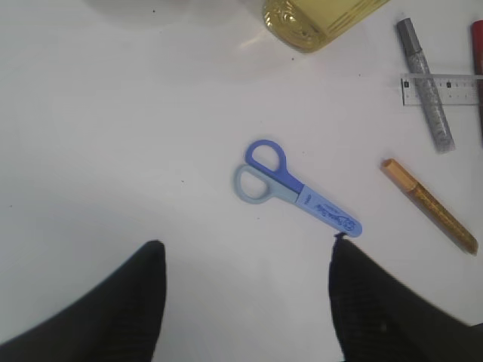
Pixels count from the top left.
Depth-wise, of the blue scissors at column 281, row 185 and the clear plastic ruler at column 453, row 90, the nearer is the blue scissors.
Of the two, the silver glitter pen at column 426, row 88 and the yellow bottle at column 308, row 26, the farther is the silver glitter pen.
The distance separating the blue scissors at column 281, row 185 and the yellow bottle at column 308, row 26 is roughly 125mm.
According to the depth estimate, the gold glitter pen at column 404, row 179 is 328mm from the camera.
